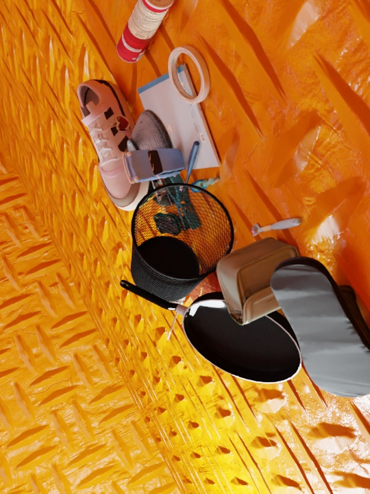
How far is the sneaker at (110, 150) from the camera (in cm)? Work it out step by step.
Edges: (90, 79), (135, 207)
Actual size parallel to the image plane ≈ 28.6 cm
Apparent size = sqrt((135 - 90)^2 + (207 - 79)^2) = 136 px
Focal length ≈ 630 px
Distance from the camera = focal length * actual size / apparent size = 630 * 28.6 / 136 = 132.5 cm
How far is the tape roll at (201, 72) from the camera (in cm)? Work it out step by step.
Edges: (175, 48), (203, 101)
Actual size parallel to the image plane ≈ 9.8 cm
Apparent size = sqrt((203 - 175)^2 + (101 - 48)^2) = 60 px
Distance from the camera = focal length * actual size / apparent size = 630 * 9.8 / 60 = 102.9 cm
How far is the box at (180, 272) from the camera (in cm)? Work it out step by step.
Edges: (171, 237), (171, 334)
Actual size parallel to the image plane ≈ 21.3 cm
Apparent size = 334 - 237 = 97 px
Distance from the camera = focal length * actual size / apparent size = 630 * 21.3 / 97 = 138.3 cm
